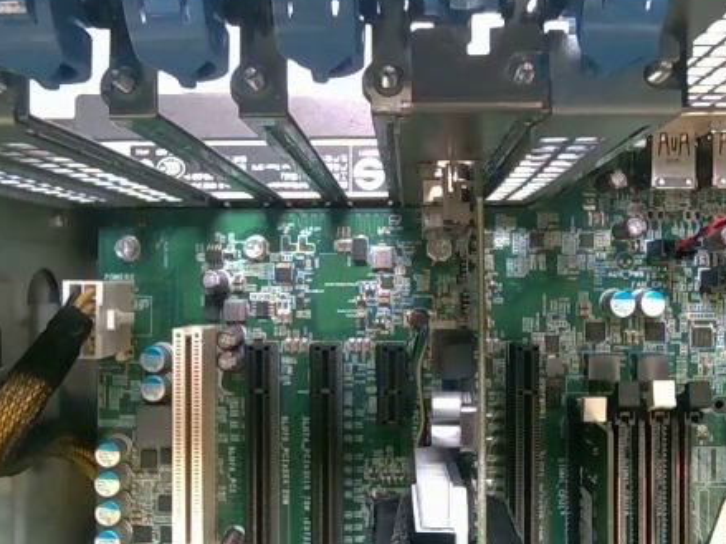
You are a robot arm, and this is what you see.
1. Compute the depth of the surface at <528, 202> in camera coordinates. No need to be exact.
8 inches.
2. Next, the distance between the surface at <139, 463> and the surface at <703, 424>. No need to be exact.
7 inches.
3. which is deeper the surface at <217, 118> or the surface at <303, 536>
The surface at <303, 536>.
